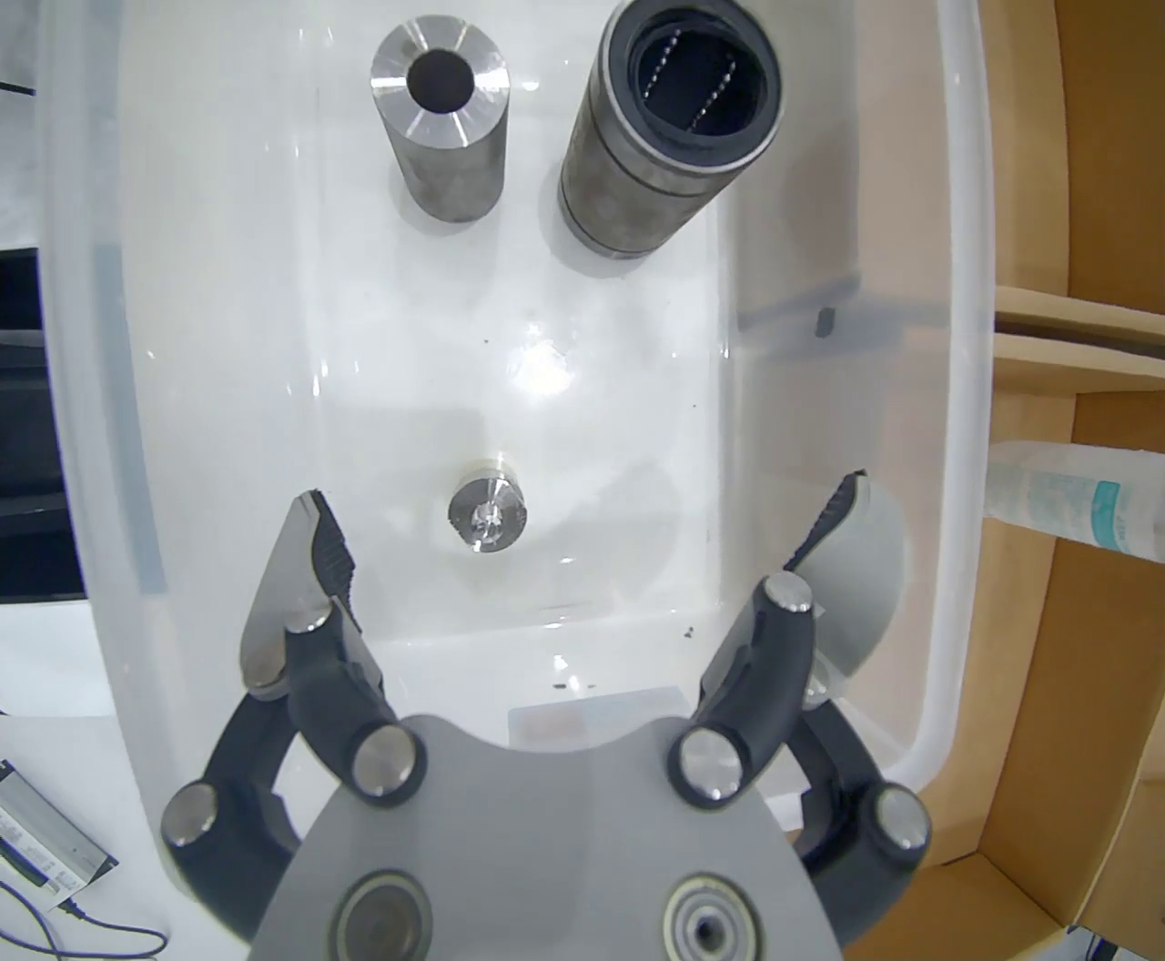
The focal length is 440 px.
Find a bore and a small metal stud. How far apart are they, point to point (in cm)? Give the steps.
Bore: pixel (440, 82), depth: about 11.9 cm
Small metal stud: pixel (490, 514), depth: about 13.5 cm
Gap in the image plane: about 12.6 cm
Depth gap = 13.5 - 11.9 = 1.6 cm
Distance = sqrt(gap in the image plane^2 + depth gap^2) = sqrt(12.6^2 + 1.6^2) = 12.7 cm
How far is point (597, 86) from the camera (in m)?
0.106
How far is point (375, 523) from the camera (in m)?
0.179
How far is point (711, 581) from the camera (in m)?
0.204
